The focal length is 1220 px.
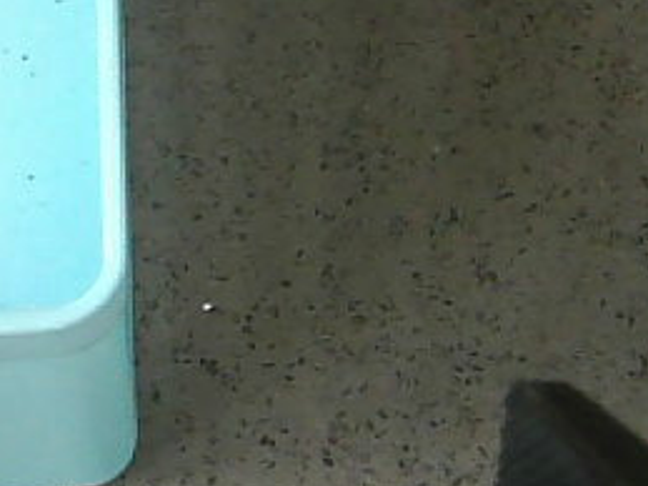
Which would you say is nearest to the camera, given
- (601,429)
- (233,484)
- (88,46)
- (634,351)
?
(601,429)

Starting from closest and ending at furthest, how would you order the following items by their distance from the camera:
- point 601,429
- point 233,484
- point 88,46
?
point 601,429
point 233,484
point 88,46

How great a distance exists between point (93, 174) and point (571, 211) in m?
0.141

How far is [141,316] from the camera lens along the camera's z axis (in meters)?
0.343

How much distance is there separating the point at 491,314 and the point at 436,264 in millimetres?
21

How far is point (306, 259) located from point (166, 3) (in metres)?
0.111

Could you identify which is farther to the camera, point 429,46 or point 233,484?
point 429,46

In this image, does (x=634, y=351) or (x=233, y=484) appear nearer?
(x=233, y=484)

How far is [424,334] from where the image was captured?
0.341 meters

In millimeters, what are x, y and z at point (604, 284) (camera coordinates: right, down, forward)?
(78, 11, 350)

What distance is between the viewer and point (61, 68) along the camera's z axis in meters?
0.388

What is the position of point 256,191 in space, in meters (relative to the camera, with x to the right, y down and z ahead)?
(-0.020, -0.015, 0.366)

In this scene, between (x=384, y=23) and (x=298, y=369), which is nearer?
(x=298, y=369)

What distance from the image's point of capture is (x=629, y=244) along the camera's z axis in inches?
14.05

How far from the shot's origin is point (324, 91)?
38.7 centimetres

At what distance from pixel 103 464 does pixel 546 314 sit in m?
0.128

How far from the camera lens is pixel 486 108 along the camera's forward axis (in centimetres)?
38.3

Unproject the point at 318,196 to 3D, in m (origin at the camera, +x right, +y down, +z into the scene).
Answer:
(-0.002, -0.014, 0.365)

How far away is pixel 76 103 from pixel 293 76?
0.070 m

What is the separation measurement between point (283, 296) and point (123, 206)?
0.386 ft

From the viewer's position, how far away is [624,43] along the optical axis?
397 millimetres

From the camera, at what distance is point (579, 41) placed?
1.303 ft

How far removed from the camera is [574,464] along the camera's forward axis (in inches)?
3.97
